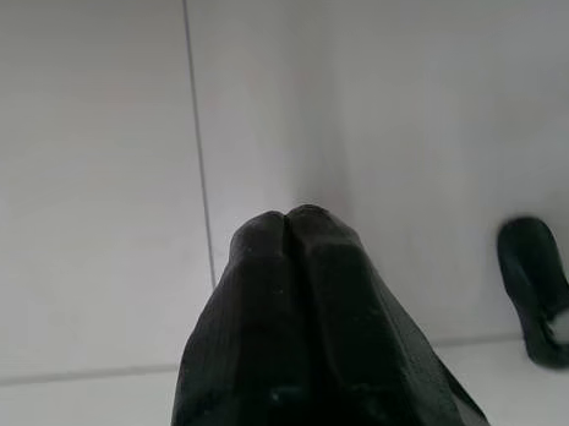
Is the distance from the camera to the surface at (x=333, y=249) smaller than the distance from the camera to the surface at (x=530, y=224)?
yes
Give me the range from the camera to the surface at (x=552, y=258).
around 59.5 centimeters
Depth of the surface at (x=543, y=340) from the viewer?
around 59.0 centimeters
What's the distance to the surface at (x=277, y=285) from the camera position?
around 6.8 centimeters
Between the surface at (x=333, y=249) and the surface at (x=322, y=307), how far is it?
around 1.3 centimeters
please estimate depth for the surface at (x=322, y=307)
around 6.5 centimeters
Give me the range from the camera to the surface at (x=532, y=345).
around 60.3 centimeters
